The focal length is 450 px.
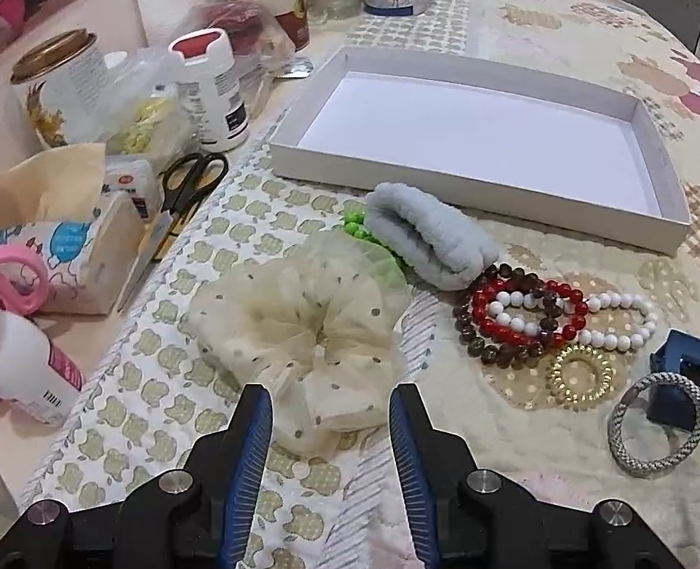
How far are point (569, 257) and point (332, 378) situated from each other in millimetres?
192

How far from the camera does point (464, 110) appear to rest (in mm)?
407

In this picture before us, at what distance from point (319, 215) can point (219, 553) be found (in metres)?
0.280

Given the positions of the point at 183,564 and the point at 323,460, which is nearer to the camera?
the point at 183,564

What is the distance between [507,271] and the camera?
27.3cm

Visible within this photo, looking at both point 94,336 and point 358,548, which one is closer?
point 358,548

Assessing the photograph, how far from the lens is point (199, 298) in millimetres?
256

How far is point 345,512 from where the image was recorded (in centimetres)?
20.1

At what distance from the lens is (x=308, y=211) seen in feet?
1.084

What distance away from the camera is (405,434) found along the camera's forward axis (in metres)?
0.100

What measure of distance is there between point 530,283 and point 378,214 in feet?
0.344

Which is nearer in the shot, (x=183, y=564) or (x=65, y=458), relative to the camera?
(x=183, y=564)

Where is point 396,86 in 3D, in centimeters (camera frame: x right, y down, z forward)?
(5.1, -21.1, 44.5)

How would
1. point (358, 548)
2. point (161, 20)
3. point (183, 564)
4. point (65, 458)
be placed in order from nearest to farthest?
1. point (183, 564)
2. point (358, 548)
3. point (65, 458)
4. point (161, 20)

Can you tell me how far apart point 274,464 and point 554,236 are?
0.245 meters

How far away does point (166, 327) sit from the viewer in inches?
10.72

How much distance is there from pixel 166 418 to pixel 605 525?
9.03 inches

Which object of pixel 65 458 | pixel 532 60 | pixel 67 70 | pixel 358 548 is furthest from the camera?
pixel 532 60

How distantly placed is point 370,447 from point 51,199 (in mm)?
277

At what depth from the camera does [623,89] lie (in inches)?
17.81

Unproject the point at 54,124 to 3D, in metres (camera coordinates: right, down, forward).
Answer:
(-0.242, -0.132, 0.293)

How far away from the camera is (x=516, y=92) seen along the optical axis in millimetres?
421

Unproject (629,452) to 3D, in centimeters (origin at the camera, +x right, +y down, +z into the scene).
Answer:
(16.0, 9.5, 20.6)
